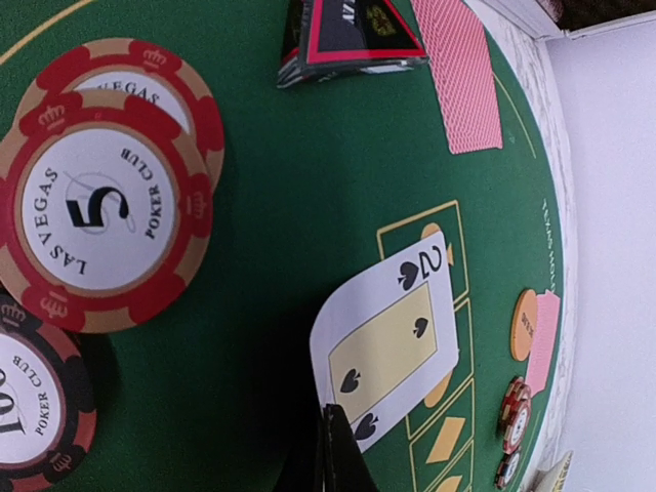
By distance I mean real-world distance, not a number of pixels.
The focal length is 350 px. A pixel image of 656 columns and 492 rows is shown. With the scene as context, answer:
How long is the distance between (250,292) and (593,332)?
1.643 feet

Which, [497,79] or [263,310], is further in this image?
[497,79]

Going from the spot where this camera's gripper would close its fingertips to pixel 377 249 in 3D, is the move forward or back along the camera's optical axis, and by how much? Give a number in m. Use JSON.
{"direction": "forward", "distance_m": 0.018}

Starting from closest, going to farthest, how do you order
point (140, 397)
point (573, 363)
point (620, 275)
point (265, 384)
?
point (140, 397), point (265, 384), point (620, 275), point (573, 363)

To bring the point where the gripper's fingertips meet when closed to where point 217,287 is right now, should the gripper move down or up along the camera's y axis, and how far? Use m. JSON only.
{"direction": "up", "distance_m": 0.042}

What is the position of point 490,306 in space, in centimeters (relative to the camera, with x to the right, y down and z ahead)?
(9.0, 3.3, 17.0)

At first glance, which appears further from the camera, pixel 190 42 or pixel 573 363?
pixel 573 363

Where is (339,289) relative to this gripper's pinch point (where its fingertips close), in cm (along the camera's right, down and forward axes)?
(0.5, -3.9, 0.7)

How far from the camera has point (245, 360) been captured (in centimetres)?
8.2

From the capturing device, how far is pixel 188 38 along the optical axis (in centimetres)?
7.1

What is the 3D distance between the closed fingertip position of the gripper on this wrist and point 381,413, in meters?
0.030

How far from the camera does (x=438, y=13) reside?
0.144m

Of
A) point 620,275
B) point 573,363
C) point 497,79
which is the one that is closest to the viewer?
point 497,79

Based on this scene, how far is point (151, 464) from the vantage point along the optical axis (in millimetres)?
65

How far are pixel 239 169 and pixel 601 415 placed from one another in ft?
1.946

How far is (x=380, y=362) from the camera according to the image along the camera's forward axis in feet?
0.368

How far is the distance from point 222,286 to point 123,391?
0.108 feet

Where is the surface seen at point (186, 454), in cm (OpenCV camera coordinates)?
(-3.2, 5.1, 7.0)

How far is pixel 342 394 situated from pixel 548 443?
44.8 centimetres

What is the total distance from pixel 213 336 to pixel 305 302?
27 millimetres

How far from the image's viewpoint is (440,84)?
13.9cm

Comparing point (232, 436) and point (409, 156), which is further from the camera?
point (409, 156)

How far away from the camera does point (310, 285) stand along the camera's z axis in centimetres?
9.4

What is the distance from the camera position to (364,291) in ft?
0.351

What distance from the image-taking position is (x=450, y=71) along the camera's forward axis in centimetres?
14.6

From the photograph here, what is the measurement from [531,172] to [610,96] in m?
0.241

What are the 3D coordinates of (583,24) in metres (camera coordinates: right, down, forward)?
(0.266, -0.221, 0.237)
